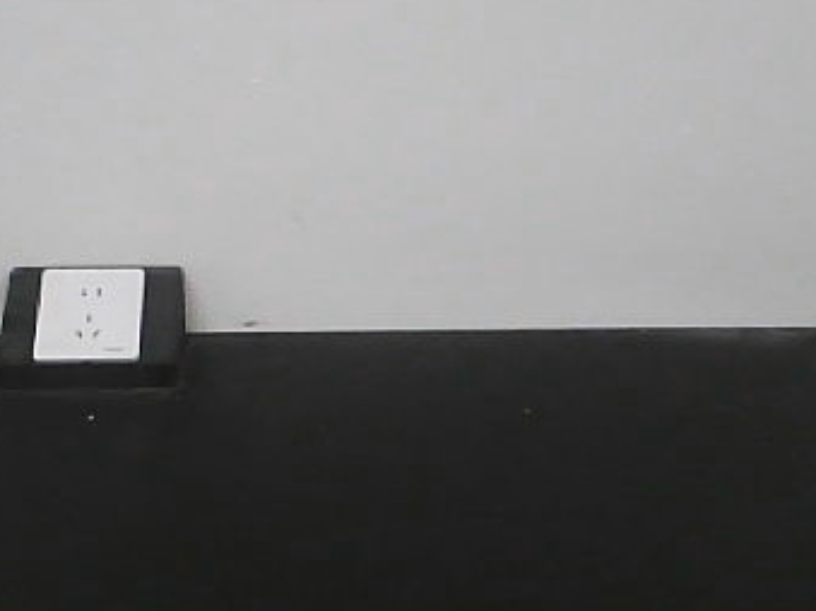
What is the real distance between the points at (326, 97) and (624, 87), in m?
0.249
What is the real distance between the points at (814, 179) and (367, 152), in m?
0.395
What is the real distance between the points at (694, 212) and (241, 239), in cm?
39.9
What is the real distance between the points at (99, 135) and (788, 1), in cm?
57.9
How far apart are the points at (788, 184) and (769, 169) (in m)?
0.024
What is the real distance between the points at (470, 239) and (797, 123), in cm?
29.5
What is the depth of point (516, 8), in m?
0.938
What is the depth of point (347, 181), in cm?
100.6
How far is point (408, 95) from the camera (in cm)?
96.9
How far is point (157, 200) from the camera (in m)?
1.004
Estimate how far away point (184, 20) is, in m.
0.939
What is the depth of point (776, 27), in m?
0.961
